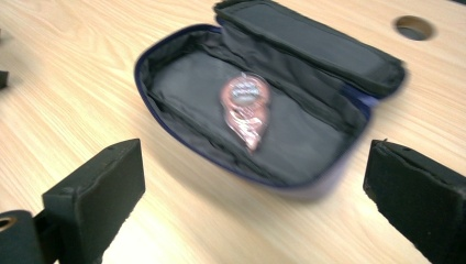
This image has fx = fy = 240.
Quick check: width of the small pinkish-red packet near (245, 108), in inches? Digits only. 1.6
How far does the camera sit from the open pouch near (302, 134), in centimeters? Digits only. 22.8
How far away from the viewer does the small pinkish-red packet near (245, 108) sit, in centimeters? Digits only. 23.0
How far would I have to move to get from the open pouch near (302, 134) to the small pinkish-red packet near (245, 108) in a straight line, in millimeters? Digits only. 60
